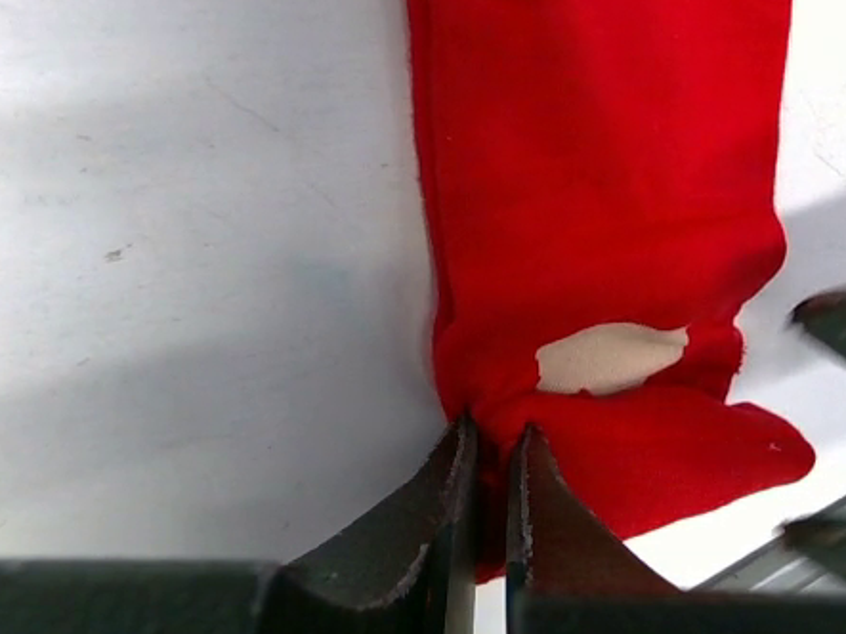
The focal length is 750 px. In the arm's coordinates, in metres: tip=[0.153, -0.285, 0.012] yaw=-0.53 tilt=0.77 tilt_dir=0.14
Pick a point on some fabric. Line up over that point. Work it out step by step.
Fabric: at (598, 29)
Going straight down, the gripper lands at: (477, 421)
Gap right in the image ≈ 0.023 m
Gap up in the image ≈ 0.075 m
Image right, in the arm's axes = (cos(yaw), sin(yaw)) = (cos(-0.53), sin(-0.53)) = (0.863, -0.506)
Image up, in the arm's axes = (-sin(yaw), cos(yaw)) = (0.506, 0.863)
Move = gap right × image right + gap up × image up = 0.023 × (0.863, -0.506) + 0.075 × (0.506, 0.863) = (0.058, 0.053) m
New position = tip + move = (0.153, -0.285) + (0.058, 0.053) = (0.211, -0.232) m
Distance to move = √(0.058² + 0.053²) = 0.079 m
Lined up already (within 0.02 m)? 0.079 ≥ 0.02, so no
